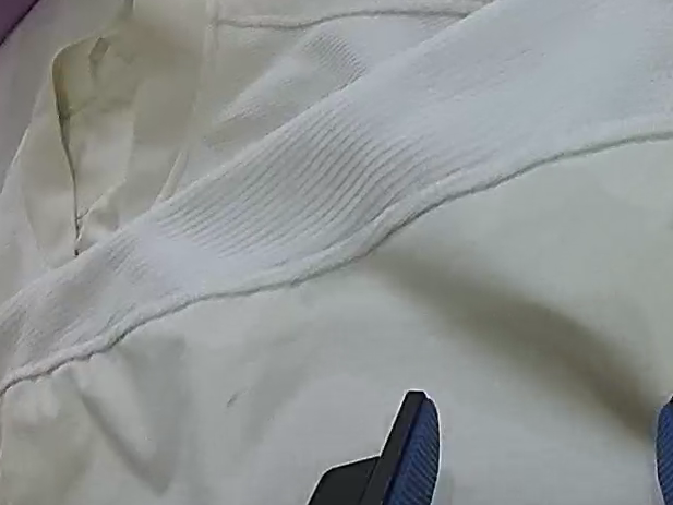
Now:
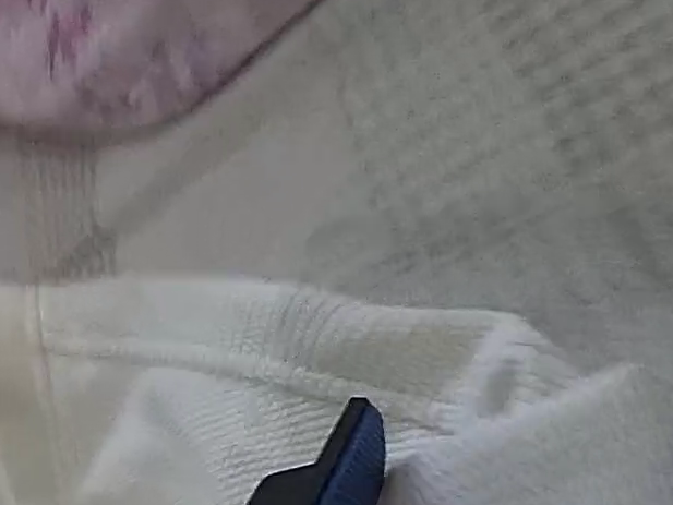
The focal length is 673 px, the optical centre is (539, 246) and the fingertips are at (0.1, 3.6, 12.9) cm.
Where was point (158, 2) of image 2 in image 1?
out of view
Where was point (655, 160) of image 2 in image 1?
out of view
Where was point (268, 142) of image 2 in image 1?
out of view
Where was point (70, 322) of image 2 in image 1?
[249, 5]
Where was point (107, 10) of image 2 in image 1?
out of view
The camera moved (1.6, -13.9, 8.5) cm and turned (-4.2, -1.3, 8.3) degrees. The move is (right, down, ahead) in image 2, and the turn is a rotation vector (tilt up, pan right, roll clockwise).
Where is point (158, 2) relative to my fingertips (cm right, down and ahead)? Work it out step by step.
Match in image 1: out of view, so can't triangulate
Depth by eye ≈ 17.9 cm
Right of the camera ≈ -12.2 cm
Down from the camera ≈ -7.8 cm
From the fingertips = (right, down, depth) - fingertips = (-12.2, -7.8, 17.9) - (0.1, 3.6, 12.9) = (-12.3, -11.4, 5.0) cm
Is that point where the fingertips would close? no
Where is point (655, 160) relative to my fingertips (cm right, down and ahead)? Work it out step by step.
Match in image 1: out of view, so can't triangulate
Depth by eye ≈ 14.0 cm
Right of the camera = (x - centre x) × depth / focal length = (655 - 539) × 14.0 / 673 = 2.4 cm
Down from the camera = (y - centre y) × depth / focal length = (160 - 246) × 14.0 / 673 = -1.8 cm
From the fingertips = (right, down, depth) - fingertips = (2.4, -1.8, 14.0) - (0.1, 3.6, 12.9) = (2.3, -5.4, 1.1) cm
Is that point where the fingertips would close? no
